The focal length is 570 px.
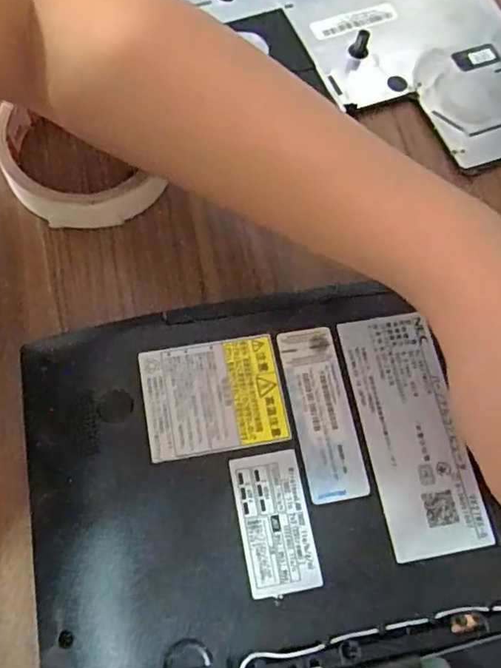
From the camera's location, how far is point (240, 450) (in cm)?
21.8

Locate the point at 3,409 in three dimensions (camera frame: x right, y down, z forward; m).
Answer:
(-0.111, 0.034, 0.248)

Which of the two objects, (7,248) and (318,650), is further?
(7,248)

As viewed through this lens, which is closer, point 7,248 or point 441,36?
point 7,248

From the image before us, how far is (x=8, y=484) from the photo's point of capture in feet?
0.783

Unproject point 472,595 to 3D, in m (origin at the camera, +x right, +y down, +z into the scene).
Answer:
(0.082, 0.097, 0.210)

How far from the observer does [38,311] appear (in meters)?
0.269

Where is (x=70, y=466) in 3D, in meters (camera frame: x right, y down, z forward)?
(-0.070, 0.052, 0.216)

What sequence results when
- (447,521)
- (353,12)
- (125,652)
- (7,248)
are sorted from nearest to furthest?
1. (125,652)
2. (447,521)
3. (7,248)
4. (353,12)

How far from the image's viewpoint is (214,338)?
9.21 inches

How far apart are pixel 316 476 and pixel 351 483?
14 mm

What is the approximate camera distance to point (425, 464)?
22.2 centimetres

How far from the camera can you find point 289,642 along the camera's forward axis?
0.199 m

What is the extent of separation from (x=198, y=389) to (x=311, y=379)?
0.151 ft

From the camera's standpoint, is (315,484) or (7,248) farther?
(7,248)

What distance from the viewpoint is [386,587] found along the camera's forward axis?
0.682ft

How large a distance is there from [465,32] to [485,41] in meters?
0.014

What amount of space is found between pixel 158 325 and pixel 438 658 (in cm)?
16.2

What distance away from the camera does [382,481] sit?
218 millimetres

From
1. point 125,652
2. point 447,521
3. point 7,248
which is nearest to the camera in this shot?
point 125,652

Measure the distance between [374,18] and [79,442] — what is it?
30.1cm

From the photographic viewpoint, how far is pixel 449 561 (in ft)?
0.694

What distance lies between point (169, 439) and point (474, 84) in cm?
27.1
